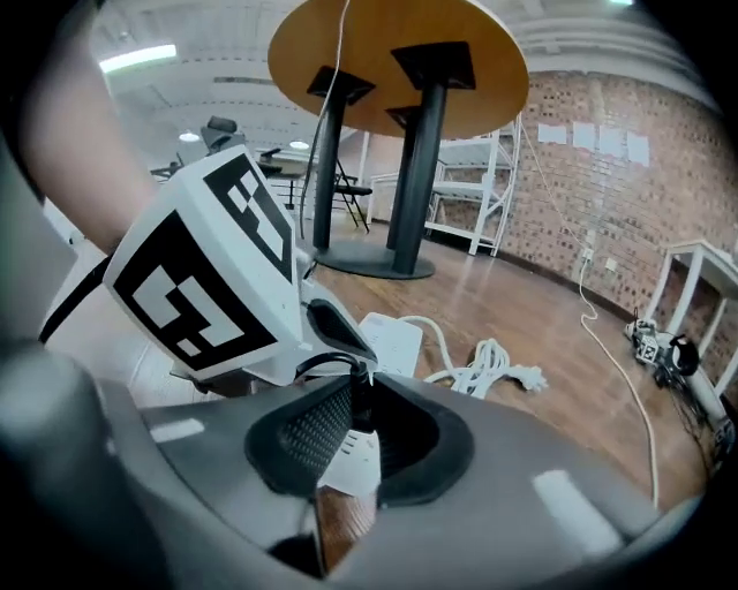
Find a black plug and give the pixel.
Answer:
[360, 409]

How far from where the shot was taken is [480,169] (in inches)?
58.04

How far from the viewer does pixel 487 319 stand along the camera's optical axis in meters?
0.35

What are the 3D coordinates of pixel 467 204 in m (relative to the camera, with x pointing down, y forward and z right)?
(-0.944, 1.696, 1.089)

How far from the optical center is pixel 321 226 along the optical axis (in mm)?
675

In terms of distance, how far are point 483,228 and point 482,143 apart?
864mm

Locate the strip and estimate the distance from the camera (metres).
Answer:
(392, 335), 0.228 metres

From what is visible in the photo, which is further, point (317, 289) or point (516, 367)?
point (516, 367)

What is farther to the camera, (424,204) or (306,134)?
(306,134)

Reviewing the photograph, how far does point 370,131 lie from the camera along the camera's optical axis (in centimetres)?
80.6

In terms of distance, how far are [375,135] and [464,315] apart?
385.1 cm

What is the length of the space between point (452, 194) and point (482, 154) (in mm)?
550

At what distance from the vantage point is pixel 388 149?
8.371 feet

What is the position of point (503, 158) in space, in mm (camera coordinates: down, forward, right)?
(-1160, 1096, 1181)

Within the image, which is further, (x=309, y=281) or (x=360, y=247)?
(x=360, y=247)

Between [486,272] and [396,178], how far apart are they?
1664 mm

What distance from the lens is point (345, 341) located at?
15.5cm

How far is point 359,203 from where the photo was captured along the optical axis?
342.7 centimetres

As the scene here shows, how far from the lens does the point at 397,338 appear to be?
8.89 inches
